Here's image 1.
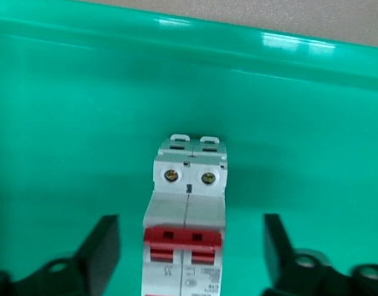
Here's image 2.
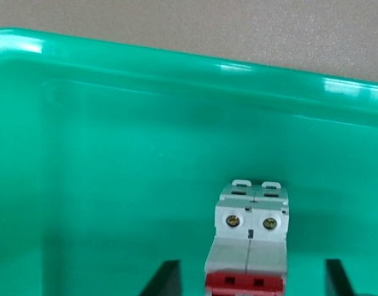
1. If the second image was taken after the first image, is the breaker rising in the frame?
no
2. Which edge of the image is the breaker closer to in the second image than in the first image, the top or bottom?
bottom
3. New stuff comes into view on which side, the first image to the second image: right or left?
left
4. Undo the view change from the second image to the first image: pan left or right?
left
